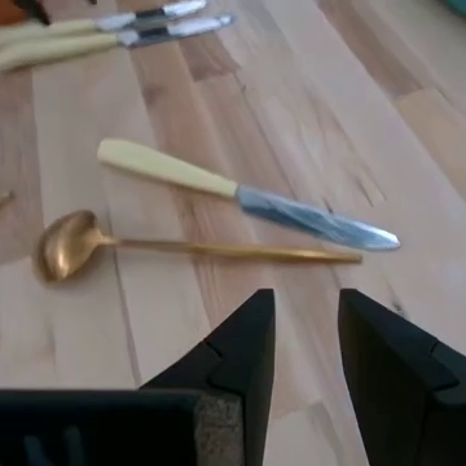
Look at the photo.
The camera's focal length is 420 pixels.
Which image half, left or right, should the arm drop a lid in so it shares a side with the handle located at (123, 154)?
left
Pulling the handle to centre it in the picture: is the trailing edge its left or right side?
left
